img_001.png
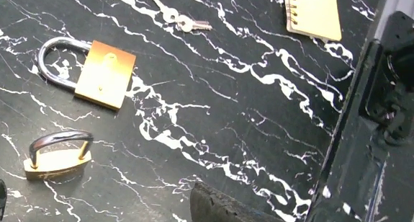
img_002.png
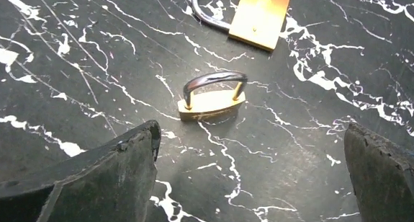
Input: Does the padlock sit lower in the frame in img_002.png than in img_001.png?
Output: no
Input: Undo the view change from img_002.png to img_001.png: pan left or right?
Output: left
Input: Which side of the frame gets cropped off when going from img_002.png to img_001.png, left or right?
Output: left
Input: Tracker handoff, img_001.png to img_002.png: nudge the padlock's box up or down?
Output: up
